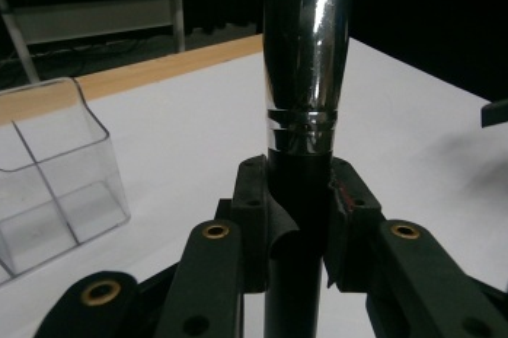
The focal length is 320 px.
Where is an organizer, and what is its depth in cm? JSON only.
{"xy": [38, 197], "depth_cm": 18.8}
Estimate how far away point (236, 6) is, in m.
2.431
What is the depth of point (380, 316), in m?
0.070
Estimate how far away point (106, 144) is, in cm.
20.0
